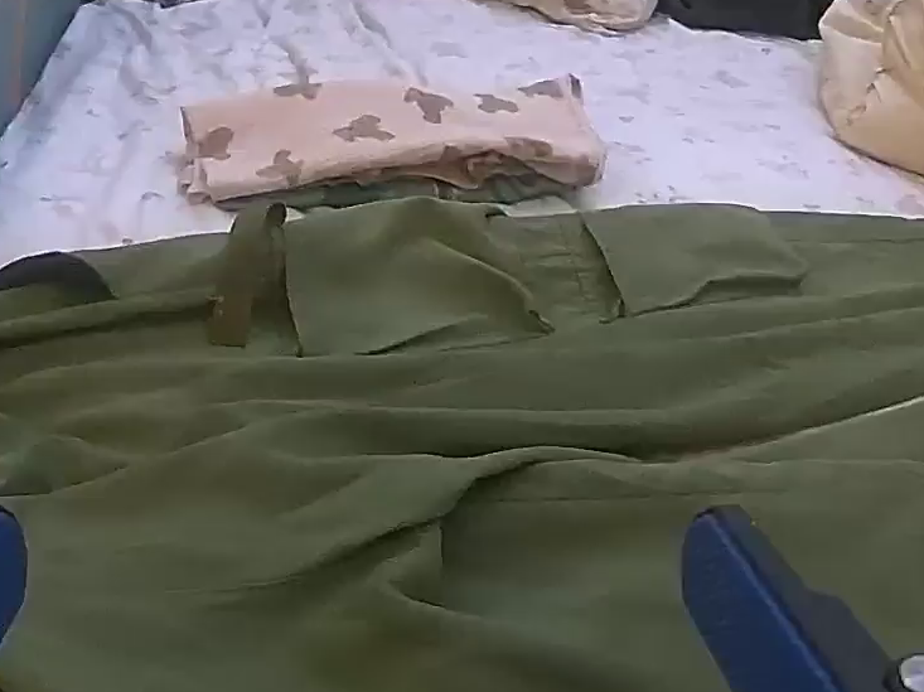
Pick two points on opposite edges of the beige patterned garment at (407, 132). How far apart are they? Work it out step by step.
Real size ~ 33.7 cm
Endpoints: (186, 140), (590, 127)
Size in the image = sqrt((590 - 186)**2 + (140 - 127)**2) = 404 px
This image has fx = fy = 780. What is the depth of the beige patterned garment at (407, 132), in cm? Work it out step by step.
Depth = focal length * real size / size in the image = 780 * 33.7 / 404 = 65.1 cm
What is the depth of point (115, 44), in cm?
101.8
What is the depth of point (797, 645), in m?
0.071
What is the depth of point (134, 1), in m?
1.215
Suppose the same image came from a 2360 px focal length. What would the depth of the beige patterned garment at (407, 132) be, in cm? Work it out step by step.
Depth = focal length * real size / size in the image = 2360 * 33.7 / 404 = 196.9 cm
